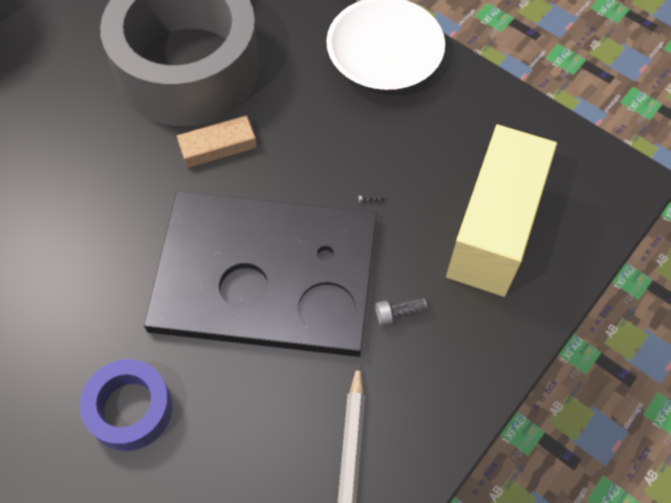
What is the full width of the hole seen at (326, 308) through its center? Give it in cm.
3.6 centimetres
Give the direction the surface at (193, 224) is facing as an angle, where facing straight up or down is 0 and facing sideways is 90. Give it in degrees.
0°
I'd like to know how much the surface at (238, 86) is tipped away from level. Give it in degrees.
90°
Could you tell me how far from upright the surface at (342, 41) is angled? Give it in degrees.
49°
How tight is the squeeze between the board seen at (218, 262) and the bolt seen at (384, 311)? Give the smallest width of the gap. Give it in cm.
0.6 centimetres
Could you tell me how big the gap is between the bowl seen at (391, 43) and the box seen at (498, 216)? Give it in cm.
7.6 centimetres
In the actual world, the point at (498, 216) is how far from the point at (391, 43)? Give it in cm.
19.3 centimetres
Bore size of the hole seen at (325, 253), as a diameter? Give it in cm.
1.1 centimetres
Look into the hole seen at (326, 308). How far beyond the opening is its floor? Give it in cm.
0.4 centimetres
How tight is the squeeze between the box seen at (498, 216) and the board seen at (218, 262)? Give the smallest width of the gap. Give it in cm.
5.0 centimetres
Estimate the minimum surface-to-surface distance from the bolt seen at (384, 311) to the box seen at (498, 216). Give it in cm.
2.5 centimetres
